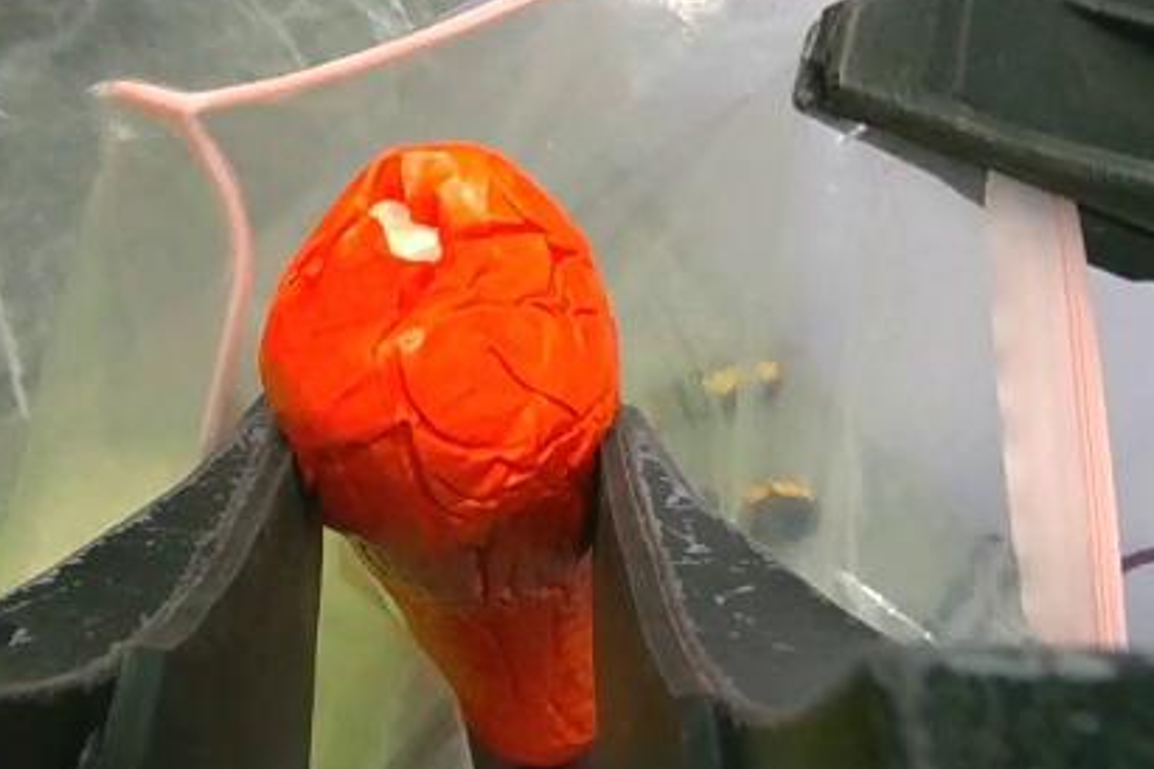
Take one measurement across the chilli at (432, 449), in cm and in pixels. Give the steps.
True span ≈ 3.0 cm
Edges: (290, 440), (595, 461)
Span in pixels = √((595 - 290)² + (461 - 440)²) = 306 px
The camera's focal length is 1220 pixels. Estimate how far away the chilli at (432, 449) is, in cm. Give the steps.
Distance = focal length · true span / span in pixels = 1220 · 3.0 / 306 = 12.0 cm
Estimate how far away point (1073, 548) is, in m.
0.183
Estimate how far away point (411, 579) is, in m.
0.088
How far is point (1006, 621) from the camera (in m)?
0.665
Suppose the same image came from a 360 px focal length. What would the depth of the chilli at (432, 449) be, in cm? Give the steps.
Distance = focal length · true span / span in pixels = 360 · 3.0 / 306 = 3.5 cm
